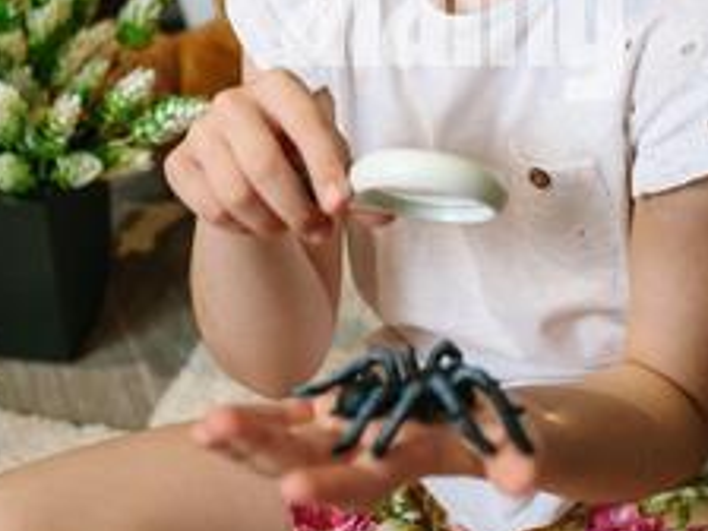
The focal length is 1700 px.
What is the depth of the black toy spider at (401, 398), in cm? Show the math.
Edge pixels: (298, 398), (509, 395)
True size ≈ 7.8 cm
Apparent size = sqrt((509 - 298)^2 + (398 - 395)^2) = 211 px
Distance from the camera = focal length * true size / apparent size = 1700 * 7.8 / 211 = 62.8 cm
